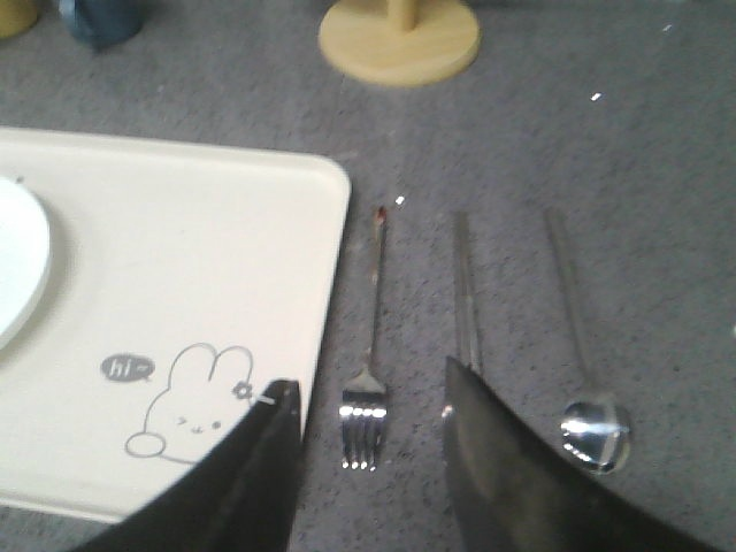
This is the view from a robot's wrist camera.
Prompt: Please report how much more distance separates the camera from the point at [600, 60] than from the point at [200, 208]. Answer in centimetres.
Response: Close to 9.4 centimetres.

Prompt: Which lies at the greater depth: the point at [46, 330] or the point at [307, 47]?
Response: The point at [307, 47] is farther.

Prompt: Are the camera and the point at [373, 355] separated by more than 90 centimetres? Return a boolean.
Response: false

